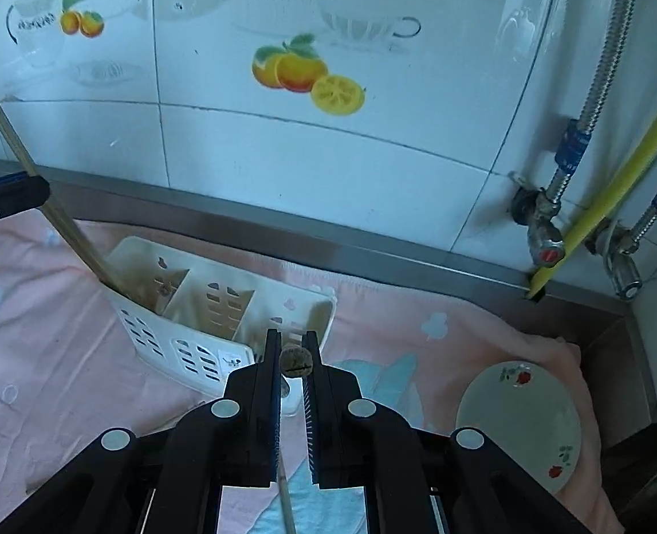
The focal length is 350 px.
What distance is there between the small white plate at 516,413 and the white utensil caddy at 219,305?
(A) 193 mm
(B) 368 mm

B

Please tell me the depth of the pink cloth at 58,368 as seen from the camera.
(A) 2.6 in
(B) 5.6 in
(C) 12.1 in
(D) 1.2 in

C

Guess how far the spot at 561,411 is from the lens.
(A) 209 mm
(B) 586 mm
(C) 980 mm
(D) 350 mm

D

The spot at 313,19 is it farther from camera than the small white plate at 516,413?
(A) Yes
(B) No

B

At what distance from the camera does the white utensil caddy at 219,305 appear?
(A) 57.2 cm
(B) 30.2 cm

B

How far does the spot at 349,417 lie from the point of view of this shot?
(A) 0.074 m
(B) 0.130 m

A

